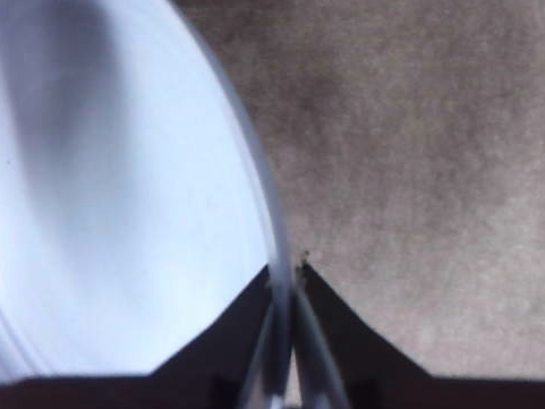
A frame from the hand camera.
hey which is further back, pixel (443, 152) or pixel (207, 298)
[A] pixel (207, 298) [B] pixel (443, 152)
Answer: [B] pixel (443, 152)
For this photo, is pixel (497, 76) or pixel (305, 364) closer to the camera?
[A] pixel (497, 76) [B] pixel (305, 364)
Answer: [B] pixel (305, 364)
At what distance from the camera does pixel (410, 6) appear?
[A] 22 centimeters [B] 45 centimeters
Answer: [A] 22 centimeters
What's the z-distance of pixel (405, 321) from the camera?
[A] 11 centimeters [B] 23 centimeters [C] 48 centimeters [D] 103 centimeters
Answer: [B] 23 centimeters
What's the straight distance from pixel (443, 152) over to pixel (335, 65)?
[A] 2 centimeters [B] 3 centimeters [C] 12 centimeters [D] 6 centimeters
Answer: [D] 6 centimeters
